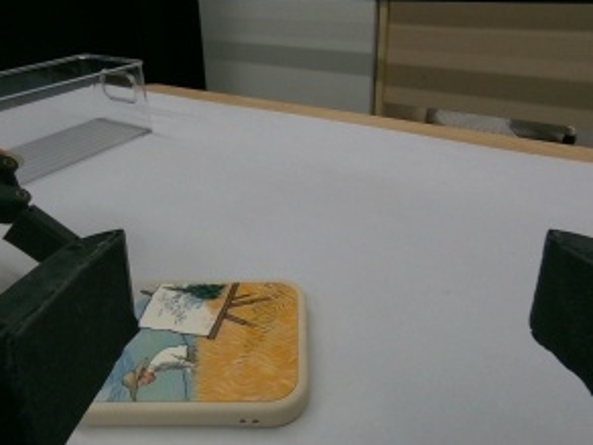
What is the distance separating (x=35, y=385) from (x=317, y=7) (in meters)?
1.612

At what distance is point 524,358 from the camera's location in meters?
0.197

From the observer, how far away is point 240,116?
0.509 meters

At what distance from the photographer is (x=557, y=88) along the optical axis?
4.144 feet

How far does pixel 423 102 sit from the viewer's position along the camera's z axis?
1492mm

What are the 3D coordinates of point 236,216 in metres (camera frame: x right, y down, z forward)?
(-0.043, -0.004, 0.314)

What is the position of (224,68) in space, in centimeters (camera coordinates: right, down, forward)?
(-29.9, -64.0, 181.8)

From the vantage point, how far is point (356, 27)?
1448mm

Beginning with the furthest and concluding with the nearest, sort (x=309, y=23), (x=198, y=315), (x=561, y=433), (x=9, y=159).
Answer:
1. (x=309, y=23)
2. (x=9, y=159)
3. (x=198, y=315)
4. (x=561, y=433)

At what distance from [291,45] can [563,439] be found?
5.305 feet

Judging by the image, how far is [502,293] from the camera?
23.4 cm

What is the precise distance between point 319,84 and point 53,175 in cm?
134.9

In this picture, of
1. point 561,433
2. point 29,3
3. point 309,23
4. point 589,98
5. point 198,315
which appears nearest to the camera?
point 561,433

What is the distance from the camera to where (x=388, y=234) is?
0.945ft

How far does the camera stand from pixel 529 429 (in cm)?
16.8

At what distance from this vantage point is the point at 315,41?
154.7cm

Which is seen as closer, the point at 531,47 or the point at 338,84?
the point at 531,47

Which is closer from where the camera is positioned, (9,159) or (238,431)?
(238,431)

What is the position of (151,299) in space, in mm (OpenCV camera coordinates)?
(-73, 39, 221)

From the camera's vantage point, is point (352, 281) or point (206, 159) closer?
point (352, 281)

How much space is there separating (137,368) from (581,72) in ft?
4.645

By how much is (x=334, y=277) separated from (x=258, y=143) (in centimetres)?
22.2

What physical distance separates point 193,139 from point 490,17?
1.160 m
